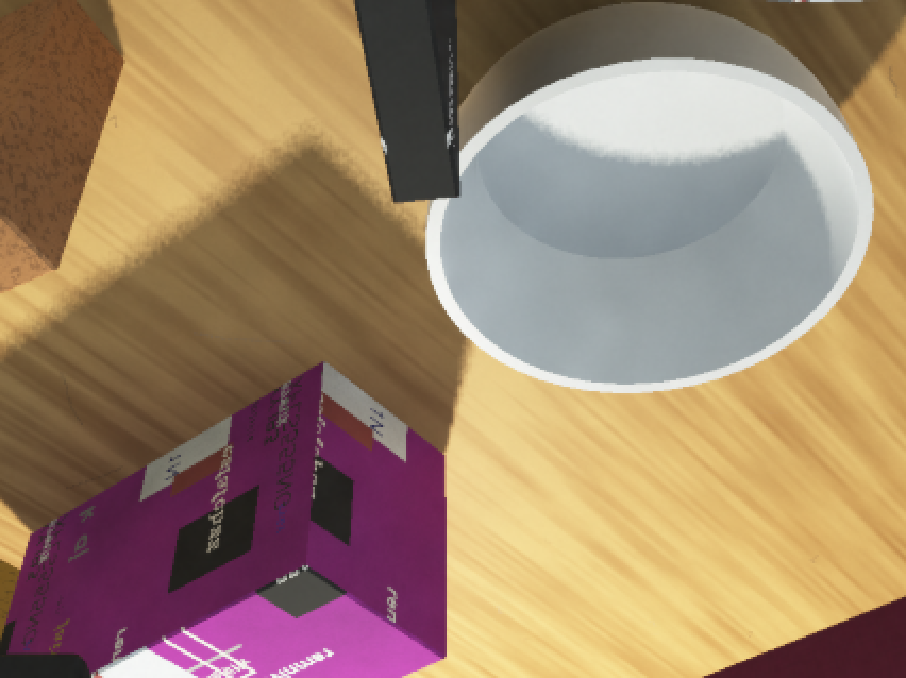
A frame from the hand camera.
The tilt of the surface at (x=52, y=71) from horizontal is 90°.
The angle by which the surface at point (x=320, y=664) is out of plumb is 90°.
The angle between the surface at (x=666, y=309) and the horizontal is 74°.
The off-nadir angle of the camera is 46°.
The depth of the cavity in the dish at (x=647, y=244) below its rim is 3.8 centimetres.
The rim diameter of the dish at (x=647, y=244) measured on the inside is 9.8 centimetres.
